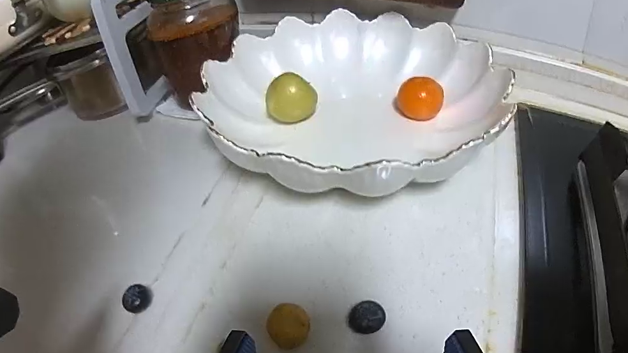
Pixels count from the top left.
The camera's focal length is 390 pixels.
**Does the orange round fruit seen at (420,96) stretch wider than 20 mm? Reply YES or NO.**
YES

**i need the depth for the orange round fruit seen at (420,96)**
341 mm

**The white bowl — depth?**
341 mm

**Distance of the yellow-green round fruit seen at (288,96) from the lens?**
333 mm

